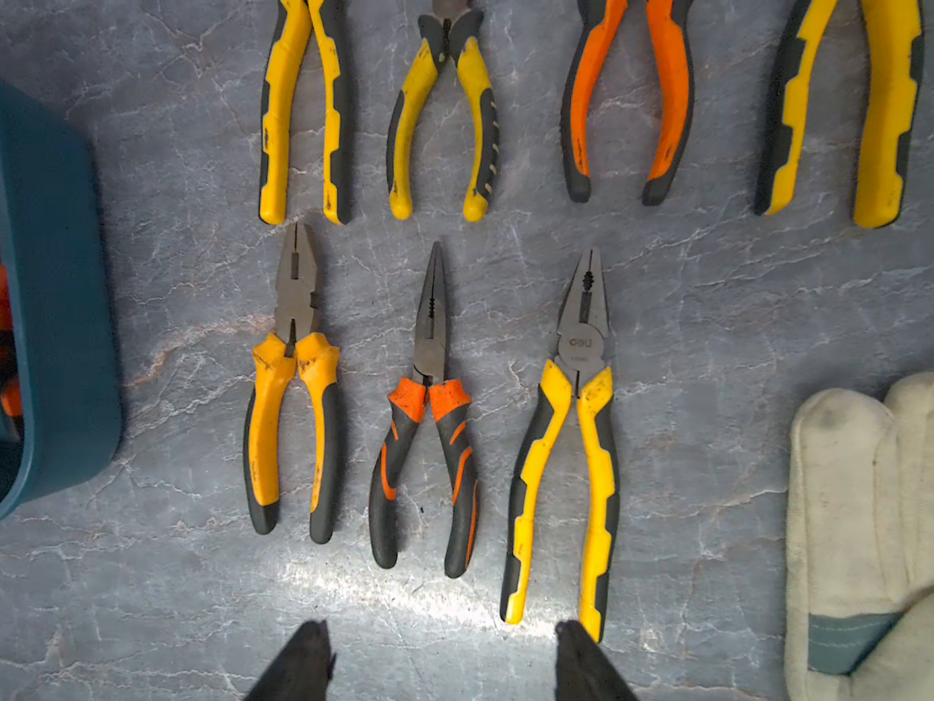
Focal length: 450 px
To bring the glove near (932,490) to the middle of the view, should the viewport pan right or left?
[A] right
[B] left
A
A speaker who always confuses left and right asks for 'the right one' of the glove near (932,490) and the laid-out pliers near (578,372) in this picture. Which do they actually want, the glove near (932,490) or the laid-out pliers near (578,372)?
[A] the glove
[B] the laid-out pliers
B
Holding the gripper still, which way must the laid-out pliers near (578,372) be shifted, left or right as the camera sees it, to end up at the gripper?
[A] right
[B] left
B
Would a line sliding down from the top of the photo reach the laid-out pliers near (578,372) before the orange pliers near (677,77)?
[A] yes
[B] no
B
